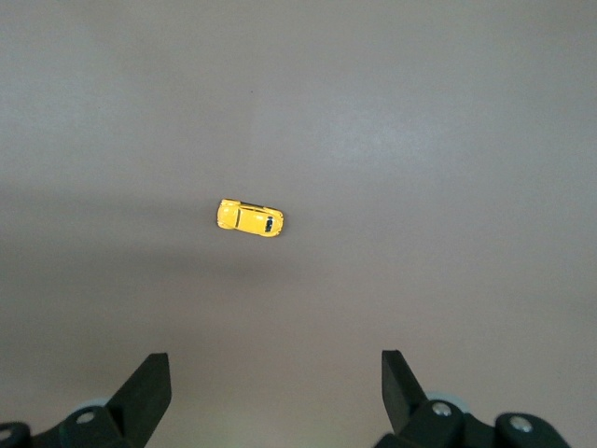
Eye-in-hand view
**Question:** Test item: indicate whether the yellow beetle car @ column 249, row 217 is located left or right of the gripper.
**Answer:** It's left for the yellow beetle car @ column 249, row 217.

